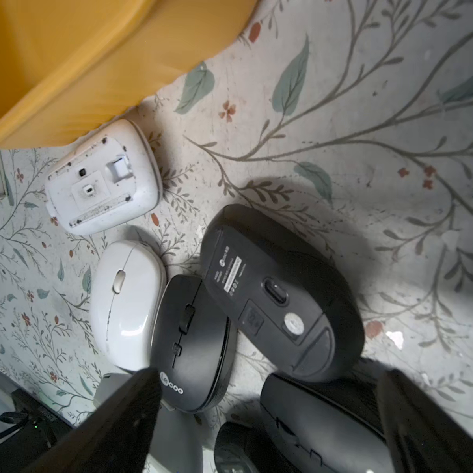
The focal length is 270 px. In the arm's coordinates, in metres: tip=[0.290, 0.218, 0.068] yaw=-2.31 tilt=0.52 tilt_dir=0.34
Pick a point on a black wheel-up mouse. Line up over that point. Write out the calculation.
Black wheel-up mouse: pixel (190, 340)
Spot straight below the gripper: (303, 336)
Gap right in the image ~ -0.078 m
Gap up in the image ~ -0.030 m
Image right, in the arm's axes = (cos(yaw), sin(yaw)) = (cos(-2.31), sin(-2.31)) = (-0.674, -0.739)
Image up, in the arm's axes = (-sin(yaw), cos(yaw)) = (0.739, -0.674)
Move = gap right * image right + gap up * image up = -0.078 * (-0.674, -0.739) + (-0.030) * (0.739, -0.674) = (0.030, 0.078) m
New position = tip + move = (0.290, 0.218) + (0.030, 0.078) = (0.320, 0.296) m
Distance to move = sqrt(0.030**2 + 0.078**2) = 0.084 m
Already lined up (within 0.02 m)? 0.084 >= 0.02, so no
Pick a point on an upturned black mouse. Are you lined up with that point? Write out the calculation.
Upturned black mouse: pixel (273, 294)
Spot straight below the gripper: (303, 336)
Gap right in the image ~ -0.017 m
Gap up in the image ~ 0.014 m
Image right, in the arm's axes = (cos(yaw), sin(yaw)) = (cos(-2.31), sin(-2.31)) = (-0.674, -0.739)
Image up, in the arm's axes = (-sin(yaw), cos(yaw)) = (0.739, -0.674)
Move = gap right * image right + gap up * image up = -0.017 * (-0.674, -0.739) + 0.014 * (0.739, -0.674) = (0.022, 0.003) m
New position = tip + move = (0.290, 0.218) + (0.022, 0.003) = (0.312, 0.221) m
Distance to move = sqrt(0.022**2 + 0.003**2) = 0.022 m
Lined up (within 0.02 m)? 0.022 >= 0.02, so no
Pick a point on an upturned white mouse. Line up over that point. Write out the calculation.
Upturned white mouse: pixel (101, 179)
Spot straight below the gripper: (303, 336)
Gap right in the image ~ -0.144 m
Gap up in the image ~ 0.062 m
Image right, in the arm's axes = (cos(yaw), sin(yaw)) = (cos(-2.31), sin(-2.31)) = (-0.674, -0.739)
Image up, in the arm's axes = (-sin(yaw), cos(yaw)) = (0.739, -0.674)
Move = gap right * image right + gap up * image up = -0.144 * (-0.674, -0.739) + 0.062 * (0.739, -0.674) = (0.143, 0.065) m
New position = tip + move = (0.290, 0.218) + (0.143, 0.065) = (0.433, 0.283) m
Distance to move = sqrt(0.143**2 + 0.065**2) = 0.157 m
Already lined up (within 0.02 m)? 0.157 >= 0.02, so no
